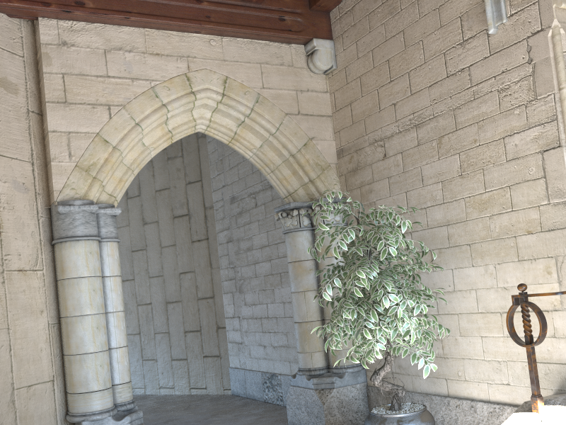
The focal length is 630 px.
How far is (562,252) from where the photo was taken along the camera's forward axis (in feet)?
10.4

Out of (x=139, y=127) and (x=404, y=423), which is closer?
(x=404, y=423)

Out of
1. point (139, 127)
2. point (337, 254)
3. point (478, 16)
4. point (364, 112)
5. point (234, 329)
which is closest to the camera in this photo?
point (337, 254)

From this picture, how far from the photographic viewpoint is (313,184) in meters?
4.84

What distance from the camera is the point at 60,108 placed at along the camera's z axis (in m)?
3.96

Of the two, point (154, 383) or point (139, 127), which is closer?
point (139, 127)

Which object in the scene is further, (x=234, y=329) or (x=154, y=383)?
(x=154, y=383)

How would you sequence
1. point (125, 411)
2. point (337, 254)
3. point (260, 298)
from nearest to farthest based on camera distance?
point (337, 254) → point (125, 411) → point (260, 298)

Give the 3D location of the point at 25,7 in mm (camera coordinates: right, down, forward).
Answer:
(-1552, -1232, 3848)

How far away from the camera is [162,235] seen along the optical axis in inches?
296

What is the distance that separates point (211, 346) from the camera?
7.03m

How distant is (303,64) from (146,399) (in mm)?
4325

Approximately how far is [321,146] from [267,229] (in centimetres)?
137

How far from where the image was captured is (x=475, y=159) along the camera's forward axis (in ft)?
12.0

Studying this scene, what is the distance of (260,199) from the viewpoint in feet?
20.0

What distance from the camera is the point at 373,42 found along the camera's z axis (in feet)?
14.7

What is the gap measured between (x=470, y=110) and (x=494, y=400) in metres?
1.68

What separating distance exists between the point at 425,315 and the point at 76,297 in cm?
209

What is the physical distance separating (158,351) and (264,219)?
8.39 feet

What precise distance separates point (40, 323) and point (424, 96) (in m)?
2.76

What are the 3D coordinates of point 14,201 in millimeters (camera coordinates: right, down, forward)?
(-1597, -65, 3714)

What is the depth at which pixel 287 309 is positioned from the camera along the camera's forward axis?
568 centimetres

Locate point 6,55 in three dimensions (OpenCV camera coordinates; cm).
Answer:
(-168, -95, 386)
